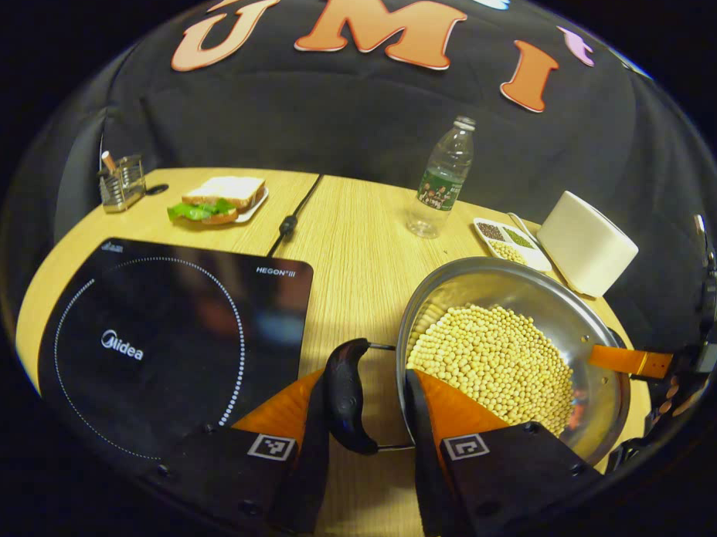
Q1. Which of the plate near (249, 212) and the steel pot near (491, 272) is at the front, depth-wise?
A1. the steel pot

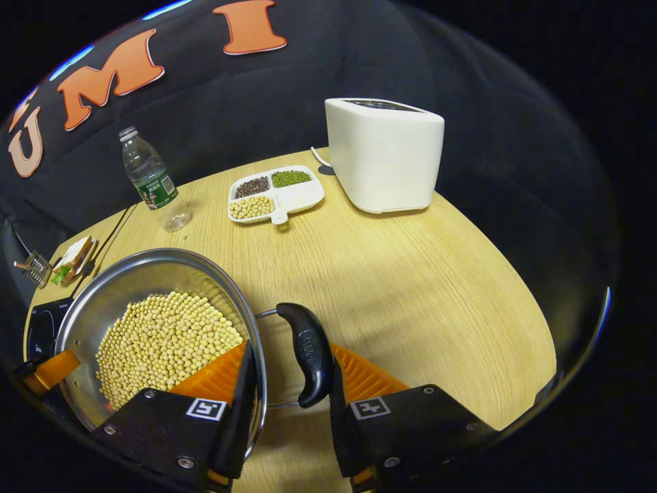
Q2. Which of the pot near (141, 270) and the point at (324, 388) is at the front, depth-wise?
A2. the point at (324, 388)

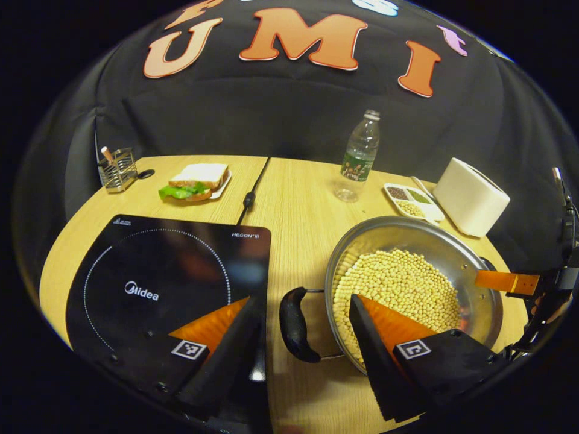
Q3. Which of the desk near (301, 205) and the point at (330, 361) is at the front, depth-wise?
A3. the point at (330, 361)

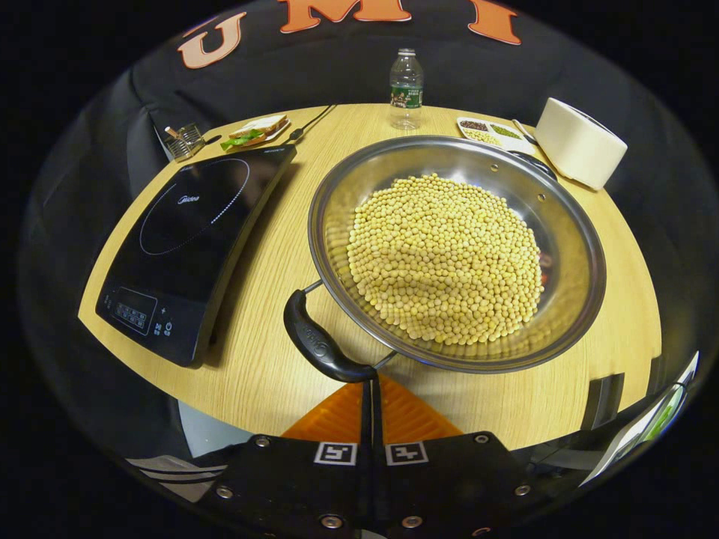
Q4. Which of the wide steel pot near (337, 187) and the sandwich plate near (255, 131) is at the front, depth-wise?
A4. the wide steel pot

